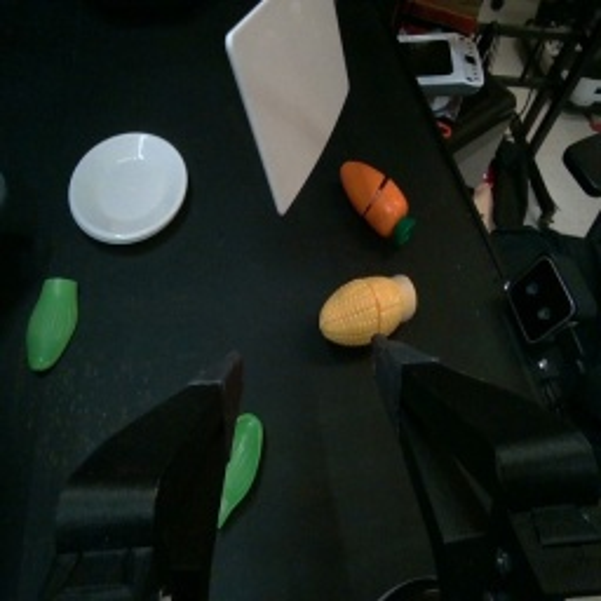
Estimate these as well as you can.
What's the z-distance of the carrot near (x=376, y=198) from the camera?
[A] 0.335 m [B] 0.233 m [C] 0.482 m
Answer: [A]
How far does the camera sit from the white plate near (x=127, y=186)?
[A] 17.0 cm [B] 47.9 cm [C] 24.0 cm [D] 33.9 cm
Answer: [D]
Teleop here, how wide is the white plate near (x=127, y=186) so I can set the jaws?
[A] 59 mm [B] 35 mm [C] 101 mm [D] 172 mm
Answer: [C]
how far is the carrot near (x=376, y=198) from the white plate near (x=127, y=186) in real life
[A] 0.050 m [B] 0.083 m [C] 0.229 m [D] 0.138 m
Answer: [C]
